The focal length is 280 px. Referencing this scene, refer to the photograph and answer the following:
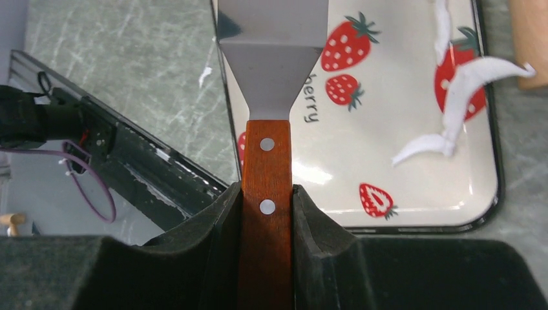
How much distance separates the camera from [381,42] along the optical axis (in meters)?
0.275

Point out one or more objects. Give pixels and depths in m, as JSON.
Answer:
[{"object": "strawberry plate", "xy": [400, 187], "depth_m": 0.279}]

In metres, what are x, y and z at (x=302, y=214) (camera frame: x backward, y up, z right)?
(-0.097, -0.021, 0.008)

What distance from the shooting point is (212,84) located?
379 millimetres

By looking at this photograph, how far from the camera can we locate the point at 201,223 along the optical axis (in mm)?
89

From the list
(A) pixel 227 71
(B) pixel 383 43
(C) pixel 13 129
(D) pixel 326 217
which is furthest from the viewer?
(C) pixel 13 129

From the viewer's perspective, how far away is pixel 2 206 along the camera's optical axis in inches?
28.82

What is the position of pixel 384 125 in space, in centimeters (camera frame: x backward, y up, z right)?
(-28.1, 2.8, 10.6)

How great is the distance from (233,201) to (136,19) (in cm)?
44.7

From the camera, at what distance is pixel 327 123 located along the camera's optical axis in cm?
30.8

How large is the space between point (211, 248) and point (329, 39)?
27.8 centimetres

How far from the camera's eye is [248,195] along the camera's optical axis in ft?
0.407

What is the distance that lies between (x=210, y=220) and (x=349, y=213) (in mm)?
240

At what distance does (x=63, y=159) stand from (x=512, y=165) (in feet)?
2.378

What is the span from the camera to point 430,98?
26.0 cm

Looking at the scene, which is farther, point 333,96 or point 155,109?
point 155,109

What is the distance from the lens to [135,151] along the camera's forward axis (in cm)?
46.4

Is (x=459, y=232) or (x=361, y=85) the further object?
(x=361, y=85)
